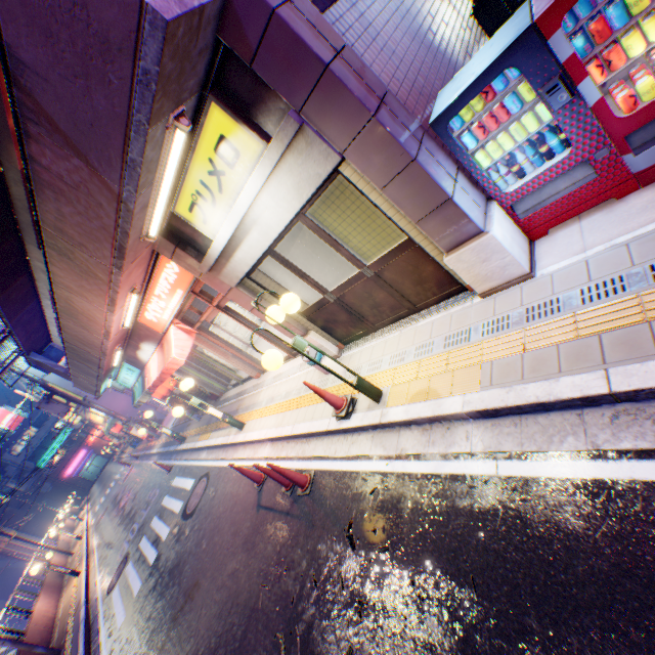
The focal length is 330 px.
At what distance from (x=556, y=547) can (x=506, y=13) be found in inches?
391

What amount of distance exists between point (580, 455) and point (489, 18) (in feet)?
28.5

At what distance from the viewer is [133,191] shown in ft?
12.3

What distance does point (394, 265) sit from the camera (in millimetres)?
4848

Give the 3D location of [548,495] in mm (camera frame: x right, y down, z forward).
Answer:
(1880, 1435, 2791)

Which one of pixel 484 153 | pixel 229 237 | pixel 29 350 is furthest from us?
pixel 29 350

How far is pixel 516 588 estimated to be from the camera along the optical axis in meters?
2.61

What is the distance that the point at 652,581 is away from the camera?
6.83 feet

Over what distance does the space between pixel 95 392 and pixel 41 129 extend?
14.7 m

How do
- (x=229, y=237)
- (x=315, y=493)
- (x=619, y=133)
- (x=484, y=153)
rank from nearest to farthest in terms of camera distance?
1. (x=619, y=133)
2. (x=484, y=153)
3. (x=229, y=237)
4. (x=315, y=493)

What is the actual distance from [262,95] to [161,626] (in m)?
10.2

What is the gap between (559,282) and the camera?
365cm

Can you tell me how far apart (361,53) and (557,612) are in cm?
544

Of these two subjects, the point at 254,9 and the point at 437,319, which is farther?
the point at 437,319

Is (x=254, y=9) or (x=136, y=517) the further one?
(x=136, y=517)

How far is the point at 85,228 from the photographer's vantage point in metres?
4.61

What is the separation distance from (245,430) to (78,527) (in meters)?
39.3

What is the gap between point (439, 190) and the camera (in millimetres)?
3557

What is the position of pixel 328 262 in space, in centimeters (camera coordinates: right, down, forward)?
(1, -159, 801)

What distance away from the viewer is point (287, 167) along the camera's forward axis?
12.7 feet

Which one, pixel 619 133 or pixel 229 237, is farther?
pixel 229 237

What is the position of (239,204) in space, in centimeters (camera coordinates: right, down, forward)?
(-119, -167, 445)

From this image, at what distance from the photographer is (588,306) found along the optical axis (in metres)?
3.22
